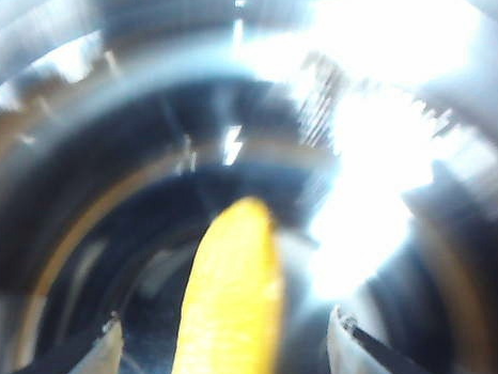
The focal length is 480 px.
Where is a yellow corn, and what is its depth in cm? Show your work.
Location: (229, 331)
Endpoints: (177, 340), (276, 356)
Apparent size = √((276 - 177)² + (356 - 340)²) = 100 px
True size ≈ 3.6 cm
Depth = focal length · true size / apparent size = 480 · 3.6 / 100 = 17.3 cm
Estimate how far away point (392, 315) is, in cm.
19.7
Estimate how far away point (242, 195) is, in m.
0.21
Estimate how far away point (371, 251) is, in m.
0.20
